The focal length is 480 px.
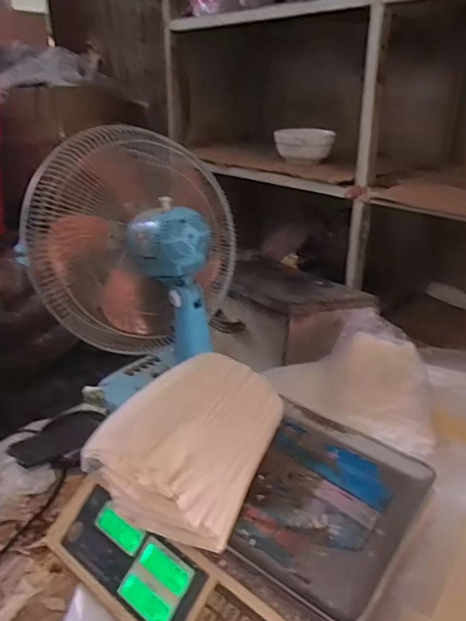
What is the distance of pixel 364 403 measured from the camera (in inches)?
29.51

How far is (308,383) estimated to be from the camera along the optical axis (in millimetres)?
782

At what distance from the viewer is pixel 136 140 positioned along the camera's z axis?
0.889 m

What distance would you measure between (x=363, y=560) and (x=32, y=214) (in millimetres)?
714

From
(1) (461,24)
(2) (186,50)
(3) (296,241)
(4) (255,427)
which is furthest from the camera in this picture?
(3) (296,241)

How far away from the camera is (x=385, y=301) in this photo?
150.2 centimetres

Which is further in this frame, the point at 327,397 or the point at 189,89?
the point at 189,89

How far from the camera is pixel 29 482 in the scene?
0.782m

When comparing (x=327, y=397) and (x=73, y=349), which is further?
(x=73, y=349)

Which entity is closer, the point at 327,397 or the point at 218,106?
the point at 327,397

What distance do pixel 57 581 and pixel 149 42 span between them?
1.905 meters

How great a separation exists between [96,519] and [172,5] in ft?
4.741

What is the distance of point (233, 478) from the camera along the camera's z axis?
1.611ft

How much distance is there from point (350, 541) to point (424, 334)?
981 mm

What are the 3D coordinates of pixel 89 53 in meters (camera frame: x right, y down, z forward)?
(-0.618, -1.101, 2.069)

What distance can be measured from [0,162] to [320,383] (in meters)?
1.552

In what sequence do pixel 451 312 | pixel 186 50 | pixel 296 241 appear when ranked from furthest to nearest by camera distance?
pixel 296 241 > pixel 186 50 > pixel 451 312

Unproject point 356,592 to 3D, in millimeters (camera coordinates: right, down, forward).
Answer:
(111, 252, 431)

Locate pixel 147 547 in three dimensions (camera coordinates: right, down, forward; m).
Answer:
(-0.091, 0.251, 0.510)

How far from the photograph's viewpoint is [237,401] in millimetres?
579

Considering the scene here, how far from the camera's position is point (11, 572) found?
2.099 feet

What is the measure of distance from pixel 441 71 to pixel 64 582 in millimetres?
1306

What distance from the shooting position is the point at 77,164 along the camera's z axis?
810 mm
